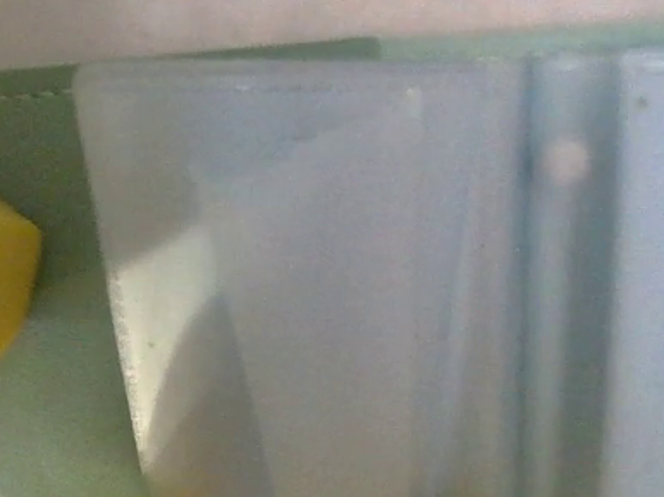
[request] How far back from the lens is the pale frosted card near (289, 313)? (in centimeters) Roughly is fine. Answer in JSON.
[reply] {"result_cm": 7}
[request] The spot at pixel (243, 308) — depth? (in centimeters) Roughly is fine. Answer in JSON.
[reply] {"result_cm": 7}
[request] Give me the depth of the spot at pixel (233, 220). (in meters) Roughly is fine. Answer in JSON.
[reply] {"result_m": 0.07}
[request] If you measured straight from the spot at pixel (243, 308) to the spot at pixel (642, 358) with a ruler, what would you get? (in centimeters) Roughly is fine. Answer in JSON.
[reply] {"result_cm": 6}
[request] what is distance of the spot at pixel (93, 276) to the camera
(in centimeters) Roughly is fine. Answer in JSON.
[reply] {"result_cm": 9}
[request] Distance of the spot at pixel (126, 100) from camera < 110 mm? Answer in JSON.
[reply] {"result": true}
